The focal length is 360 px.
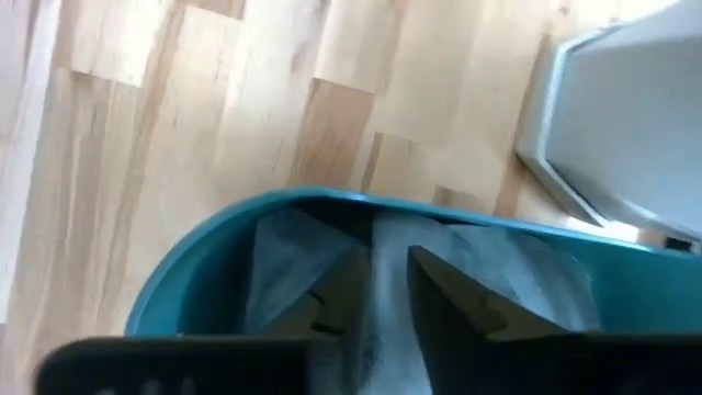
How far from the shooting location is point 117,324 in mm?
203

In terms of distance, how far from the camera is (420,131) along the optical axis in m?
0.220

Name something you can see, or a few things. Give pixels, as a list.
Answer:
- teal bin [197,258]

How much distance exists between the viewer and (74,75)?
0.604 ft

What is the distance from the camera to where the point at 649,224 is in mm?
174

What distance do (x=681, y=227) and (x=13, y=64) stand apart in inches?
12.90

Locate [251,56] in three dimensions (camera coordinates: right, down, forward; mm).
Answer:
(-59, -80, 198)

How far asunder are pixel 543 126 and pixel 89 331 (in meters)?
0.289

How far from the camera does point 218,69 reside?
0.196 metres

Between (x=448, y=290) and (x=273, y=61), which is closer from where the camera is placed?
(x=448, y=290)

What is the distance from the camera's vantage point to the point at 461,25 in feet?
0.709

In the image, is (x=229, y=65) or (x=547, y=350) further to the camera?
(x=229, y=65)

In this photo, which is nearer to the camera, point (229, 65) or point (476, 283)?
point (476, 283)

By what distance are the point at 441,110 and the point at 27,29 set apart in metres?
0.225

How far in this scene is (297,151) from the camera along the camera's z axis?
20.9cm

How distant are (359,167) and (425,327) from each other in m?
0.140

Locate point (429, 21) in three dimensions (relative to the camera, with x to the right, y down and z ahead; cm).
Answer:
(4.3, -10.7, 21.3)

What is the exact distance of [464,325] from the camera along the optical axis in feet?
0.209
